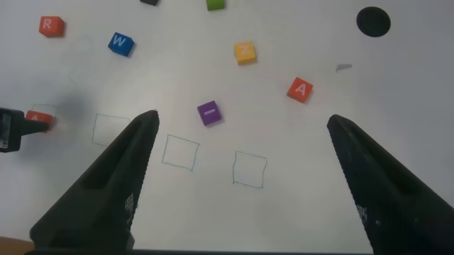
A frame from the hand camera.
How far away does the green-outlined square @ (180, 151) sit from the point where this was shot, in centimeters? 36.4 cm
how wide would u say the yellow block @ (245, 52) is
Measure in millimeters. 31 mm
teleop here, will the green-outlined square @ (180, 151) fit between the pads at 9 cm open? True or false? True
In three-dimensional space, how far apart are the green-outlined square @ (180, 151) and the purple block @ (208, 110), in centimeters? 7.9 cm
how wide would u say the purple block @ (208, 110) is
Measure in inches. 1.1 in
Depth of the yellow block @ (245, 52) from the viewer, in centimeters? 37.4 cm
